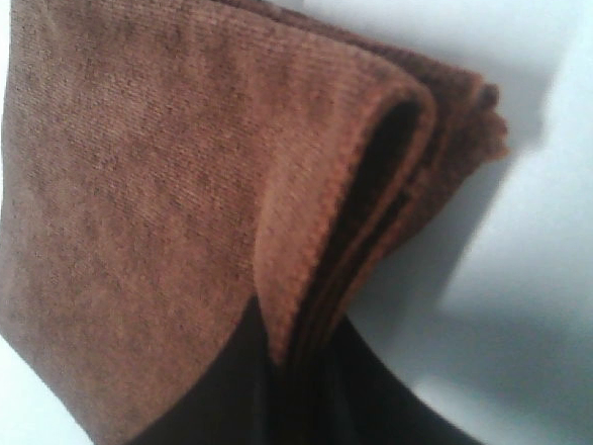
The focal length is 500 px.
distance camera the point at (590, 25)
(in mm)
97 mm
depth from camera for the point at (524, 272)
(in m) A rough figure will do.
0.11 m
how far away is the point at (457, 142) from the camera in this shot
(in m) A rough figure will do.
0.10 m
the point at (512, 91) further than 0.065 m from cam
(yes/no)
yes
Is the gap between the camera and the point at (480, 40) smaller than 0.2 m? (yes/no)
yes
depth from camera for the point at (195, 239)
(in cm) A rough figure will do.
14 cm
